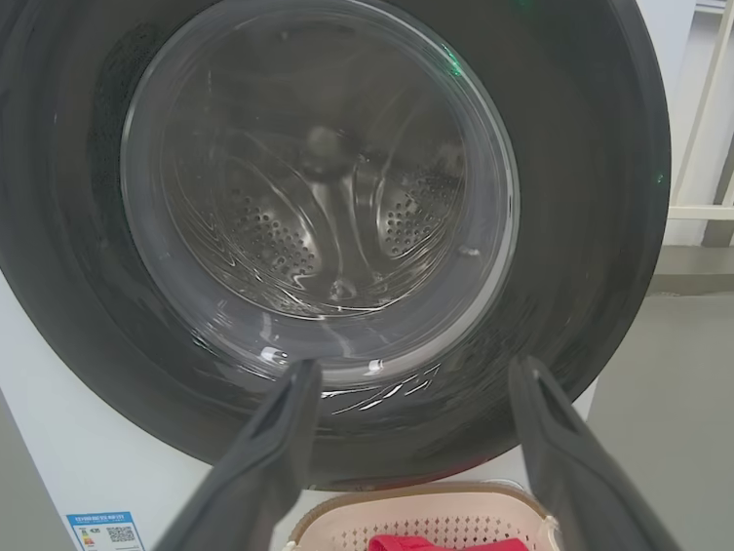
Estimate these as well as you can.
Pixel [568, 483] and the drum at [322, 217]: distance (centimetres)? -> 42.5 cm
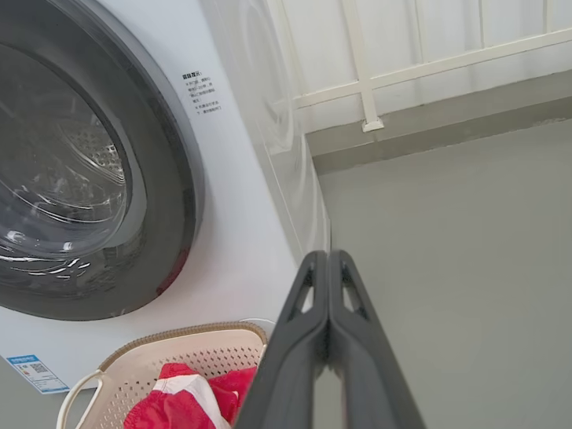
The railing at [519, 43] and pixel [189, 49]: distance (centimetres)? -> 126.9 cm
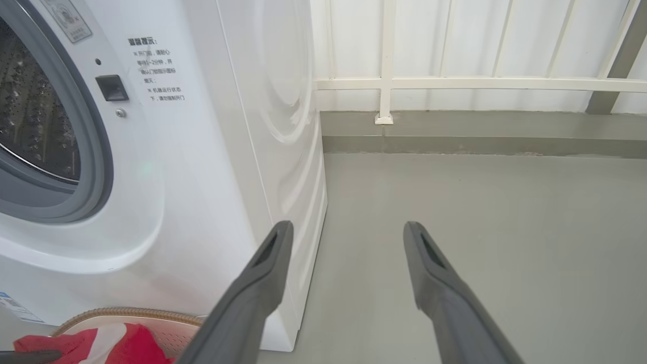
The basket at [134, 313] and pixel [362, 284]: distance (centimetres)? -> 44.2 cm
